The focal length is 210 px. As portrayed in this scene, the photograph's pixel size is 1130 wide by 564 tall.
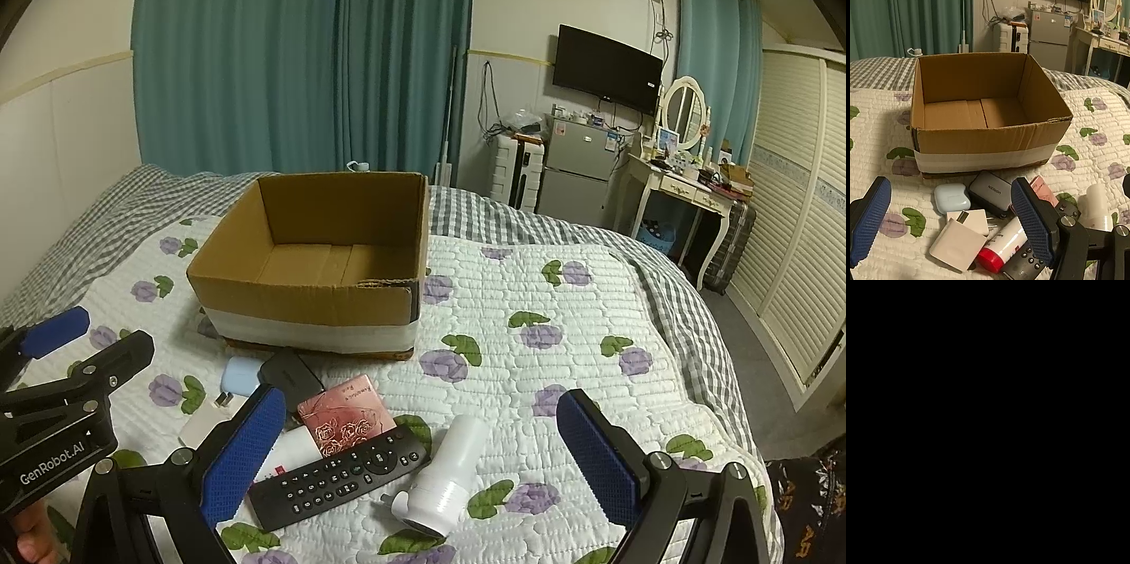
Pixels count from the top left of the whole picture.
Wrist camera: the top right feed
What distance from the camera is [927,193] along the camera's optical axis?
0.278 meters

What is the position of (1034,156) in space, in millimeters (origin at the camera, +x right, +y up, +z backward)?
(67, -24, -300)

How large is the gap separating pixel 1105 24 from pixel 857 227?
2.411 metres

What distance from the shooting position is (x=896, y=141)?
1.084ft

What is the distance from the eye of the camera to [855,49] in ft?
3.928

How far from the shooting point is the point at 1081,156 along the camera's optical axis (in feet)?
1.198

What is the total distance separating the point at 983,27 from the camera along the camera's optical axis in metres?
1.934

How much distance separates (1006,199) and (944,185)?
0.293 feet

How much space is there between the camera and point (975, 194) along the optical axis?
0.890 feet

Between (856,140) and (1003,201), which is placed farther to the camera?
(856,140)

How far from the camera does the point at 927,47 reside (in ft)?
6.707

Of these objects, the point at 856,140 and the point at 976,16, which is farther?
the point at 976,16

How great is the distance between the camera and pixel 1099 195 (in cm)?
27.1

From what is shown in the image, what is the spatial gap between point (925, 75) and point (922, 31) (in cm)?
199.6

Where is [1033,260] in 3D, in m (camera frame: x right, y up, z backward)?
(0.058, -0.142, -0.211)

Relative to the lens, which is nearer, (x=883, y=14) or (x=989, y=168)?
(x=989, y=168)

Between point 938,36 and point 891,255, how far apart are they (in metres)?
2.221
